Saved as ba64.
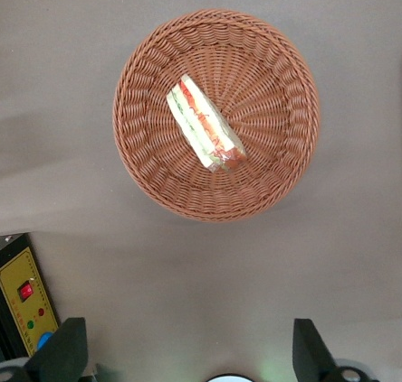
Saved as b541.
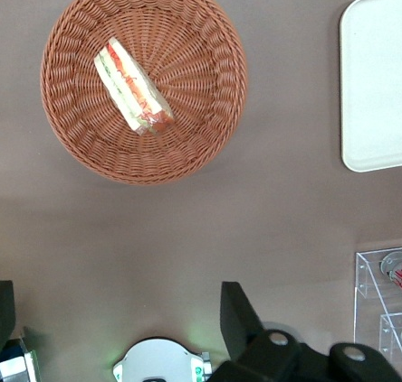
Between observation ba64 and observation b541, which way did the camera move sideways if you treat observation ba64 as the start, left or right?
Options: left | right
right

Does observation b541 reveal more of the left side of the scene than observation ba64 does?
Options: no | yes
no

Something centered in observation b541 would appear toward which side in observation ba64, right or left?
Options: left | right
right

